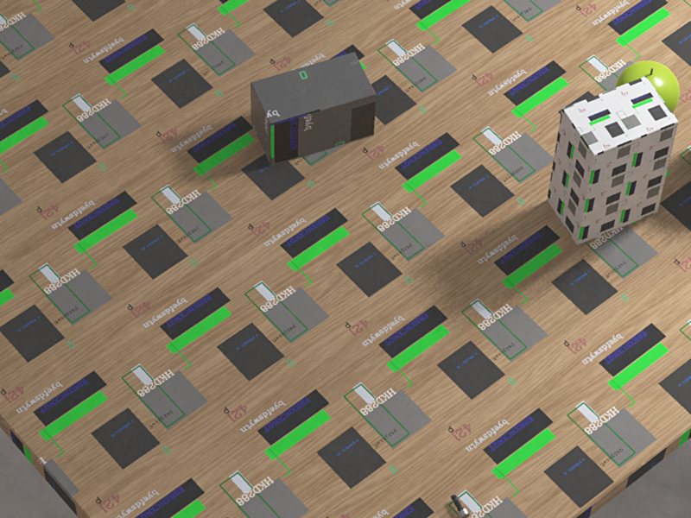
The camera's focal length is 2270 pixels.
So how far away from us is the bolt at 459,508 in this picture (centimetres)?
222 centimetres

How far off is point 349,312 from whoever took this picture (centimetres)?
235 centimetres

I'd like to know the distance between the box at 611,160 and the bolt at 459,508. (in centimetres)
39 centimetres

